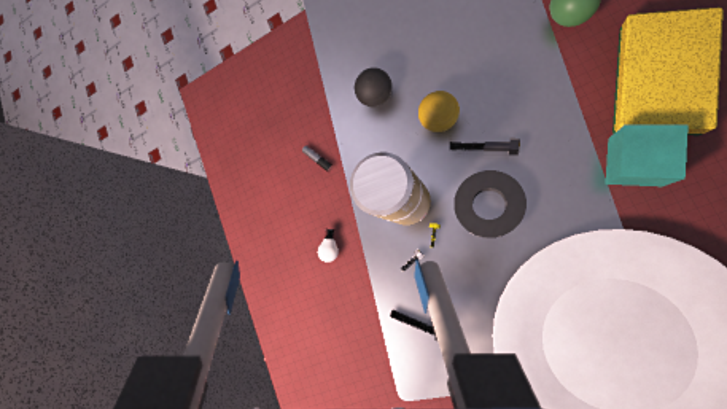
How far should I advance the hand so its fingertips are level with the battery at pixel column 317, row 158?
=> Approx. 31.2 centimeters.
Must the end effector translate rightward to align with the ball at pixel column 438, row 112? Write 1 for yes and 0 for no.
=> 1
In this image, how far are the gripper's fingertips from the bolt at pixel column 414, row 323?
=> Approx. 28.8 centimeters.
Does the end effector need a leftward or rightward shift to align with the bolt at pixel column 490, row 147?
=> Right.
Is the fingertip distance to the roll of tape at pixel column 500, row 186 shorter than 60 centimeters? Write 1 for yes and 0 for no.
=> 1
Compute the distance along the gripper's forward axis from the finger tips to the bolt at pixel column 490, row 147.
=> Approx. 25.4 centimeters.
